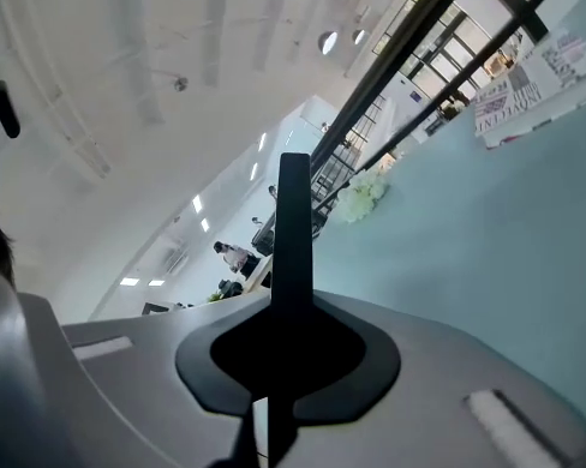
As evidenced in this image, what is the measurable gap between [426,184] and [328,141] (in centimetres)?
48.4

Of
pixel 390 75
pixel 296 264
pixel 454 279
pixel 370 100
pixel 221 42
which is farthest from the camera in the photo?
pixel 221 42

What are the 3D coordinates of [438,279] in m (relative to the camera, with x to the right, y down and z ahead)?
(0.199, 0.070, 0.214)

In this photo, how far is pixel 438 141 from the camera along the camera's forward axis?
35.6 cm

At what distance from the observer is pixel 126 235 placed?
189.2cm

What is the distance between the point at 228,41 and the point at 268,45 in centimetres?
114.5

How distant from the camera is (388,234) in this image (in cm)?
38.4

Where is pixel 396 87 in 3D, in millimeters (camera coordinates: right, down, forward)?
(3559, -4772, 4314)

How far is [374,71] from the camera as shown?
393mm

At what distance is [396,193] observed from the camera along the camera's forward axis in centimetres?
44.0

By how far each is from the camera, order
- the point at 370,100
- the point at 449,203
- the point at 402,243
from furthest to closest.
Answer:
the point at 370,100 > the point at 402,243 > the point at 449,203

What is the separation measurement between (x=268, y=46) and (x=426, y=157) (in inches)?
184.50

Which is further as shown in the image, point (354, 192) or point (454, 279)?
point (354, 192)

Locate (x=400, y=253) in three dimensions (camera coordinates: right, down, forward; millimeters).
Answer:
(201, 43, 317)

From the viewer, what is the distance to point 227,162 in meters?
2.965

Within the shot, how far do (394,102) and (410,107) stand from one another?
1.817ft

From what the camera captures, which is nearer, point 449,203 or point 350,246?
point 449,203

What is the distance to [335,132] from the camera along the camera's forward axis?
0.644 m

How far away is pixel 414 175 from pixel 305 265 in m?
0.471

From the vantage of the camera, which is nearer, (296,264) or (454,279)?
(296,264)

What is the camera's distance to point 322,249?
731 millimetres

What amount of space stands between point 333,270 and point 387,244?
0.650 ft

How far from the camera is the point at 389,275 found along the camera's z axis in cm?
31.3
